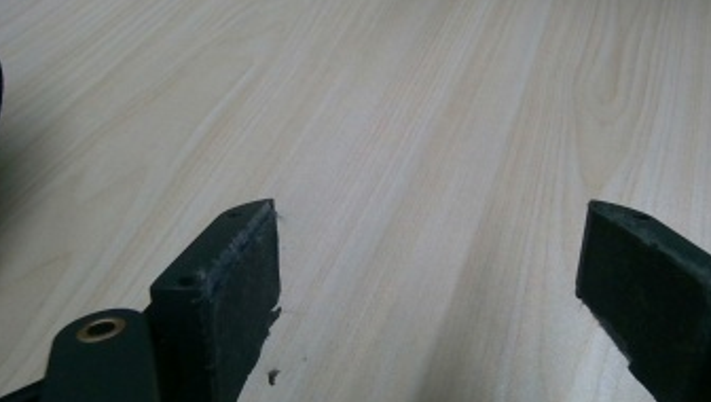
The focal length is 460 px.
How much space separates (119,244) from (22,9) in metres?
0.174

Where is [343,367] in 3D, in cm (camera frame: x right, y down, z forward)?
(-0.3, 5.0, 14.0)

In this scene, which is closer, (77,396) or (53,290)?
(77,396)

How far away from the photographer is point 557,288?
0.489 ft

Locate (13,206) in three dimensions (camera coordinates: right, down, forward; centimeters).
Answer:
(-12.9, 0.2, 18.2)

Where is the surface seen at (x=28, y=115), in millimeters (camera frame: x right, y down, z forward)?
(-143, -38, 211)

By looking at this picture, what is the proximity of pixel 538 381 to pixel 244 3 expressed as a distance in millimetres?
230

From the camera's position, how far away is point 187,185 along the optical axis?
0.184 m

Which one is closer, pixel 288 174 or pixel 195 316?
pixel 195 316

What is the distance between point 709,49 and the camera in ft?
0.700

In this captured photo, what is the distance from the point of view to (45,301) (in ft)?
0.523

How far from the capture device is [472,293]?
151 mm

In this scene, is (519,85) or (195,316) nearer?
(195,316)

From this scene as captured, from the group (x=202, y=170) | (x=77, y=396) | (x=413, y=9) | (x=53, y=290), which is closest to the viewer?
(x=77, y=396)

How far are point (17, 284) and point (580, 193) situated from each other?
20.3cm

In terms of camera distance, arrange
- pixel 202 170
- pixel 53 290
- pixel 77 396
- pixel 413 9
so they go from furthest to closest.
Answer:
pixel 413 9 → pixel 202 170 → pixel 53 290 → pixel 77 396

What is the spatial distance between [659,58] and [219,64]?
0.696 feet

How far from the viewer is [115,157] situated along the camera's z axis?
19.4cm

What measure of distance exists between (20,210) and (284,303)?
0.111 meters

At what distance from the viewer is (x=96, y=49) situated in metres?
0.235

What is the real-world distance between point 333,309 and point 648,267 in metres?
0.098

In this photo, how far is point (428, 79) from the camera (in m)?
0.210

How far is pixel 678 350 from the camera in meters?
0.069
